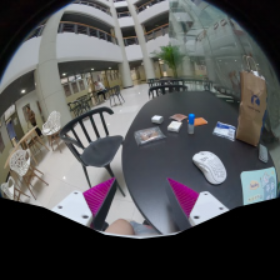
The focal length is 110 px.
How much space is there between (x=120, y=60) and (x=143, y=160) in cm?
771.4

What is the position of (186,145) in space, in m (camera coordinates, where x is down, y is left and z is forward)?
(0.021, -0.165, 0.363)

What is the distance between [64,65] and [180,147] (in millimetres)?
4887

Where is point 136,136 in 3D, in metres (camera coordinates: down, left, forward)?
(-0.011, 0.014, 0.449)

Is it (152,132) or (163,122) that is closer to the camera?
(152,132)

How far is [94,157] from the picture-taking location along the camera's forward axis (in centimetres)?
94.2

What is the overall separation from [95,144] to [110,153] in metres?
0.302

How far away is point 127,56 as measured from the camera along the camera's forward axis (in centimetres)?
605.9

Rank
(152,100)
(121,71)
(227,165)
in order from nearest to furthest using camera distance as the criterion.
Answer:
(227,165) < (152,100) < (121,71)

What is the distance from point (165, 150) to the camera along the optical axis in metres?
0.363

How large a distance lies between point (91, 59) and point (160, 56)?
3.105 m

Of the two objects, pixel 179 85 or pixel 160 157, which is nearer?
pixel 160 157

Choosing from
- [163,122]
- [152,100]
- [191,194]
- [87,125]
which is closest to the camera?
[191,194]

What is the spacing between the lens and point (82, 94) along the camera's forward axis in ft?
16.111

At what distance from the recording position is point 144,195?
23.8 cm

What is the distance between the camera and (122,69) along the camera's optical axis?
6.451 metres

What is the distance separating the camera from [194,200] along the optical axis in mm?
86

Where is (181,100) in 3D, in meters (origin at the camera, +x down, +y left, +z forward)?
(-0.326, -0.348, 0.829)

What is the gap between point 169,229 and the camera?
0.504 ft

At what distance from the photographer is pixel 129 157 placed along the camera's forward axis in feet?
1.213

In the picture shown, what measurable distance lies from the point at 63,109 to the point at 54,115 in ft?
2.759

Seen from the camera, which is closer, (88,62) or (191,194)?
(191,194)

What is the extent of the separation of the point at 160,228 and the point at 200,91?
4.523 ft
